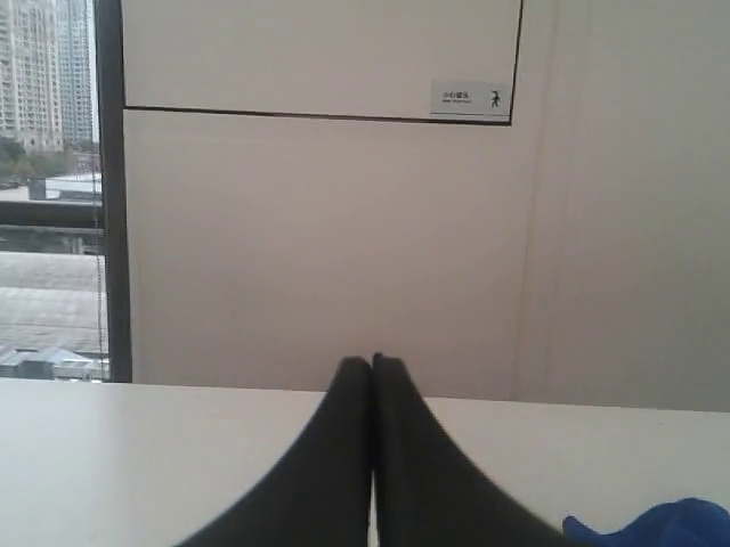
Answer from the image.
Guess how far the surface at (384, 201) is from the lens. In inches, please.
31.0 in
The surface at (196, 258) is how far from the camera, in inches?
32.3 in
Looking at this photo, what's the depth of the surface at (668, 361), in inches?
32.2 in
